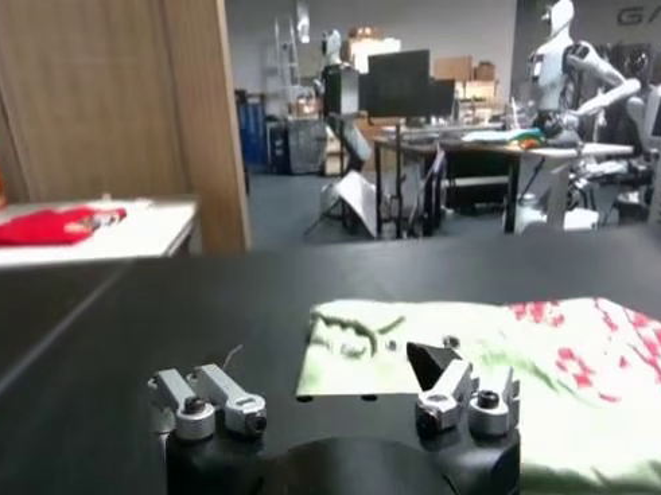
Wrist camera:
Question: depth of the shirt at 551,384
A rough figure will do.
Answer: 32cm.

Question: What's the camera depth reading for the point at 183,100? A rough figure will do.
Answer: 134cm.

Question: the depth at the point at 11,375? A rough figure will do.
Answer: 40cm.

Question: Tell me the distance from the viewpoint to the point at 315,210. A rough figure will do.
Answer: 443cm.

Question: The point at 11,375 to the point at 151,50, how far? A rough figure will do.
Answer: 121cm.

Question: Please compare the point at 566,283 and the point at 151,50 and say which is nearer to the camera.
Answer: The point at 566,283.

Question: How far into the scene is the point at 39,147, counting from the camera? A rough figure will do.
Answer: 131cm.

